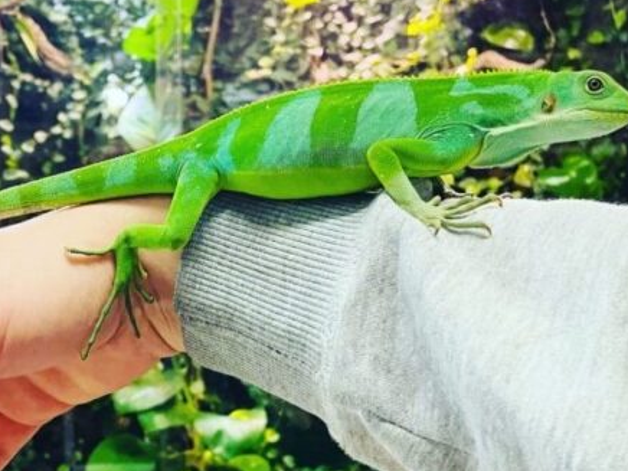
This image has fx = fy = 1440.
> What gripper opening do I need for the ribbed cuff? [metres] Just the number.
0.070
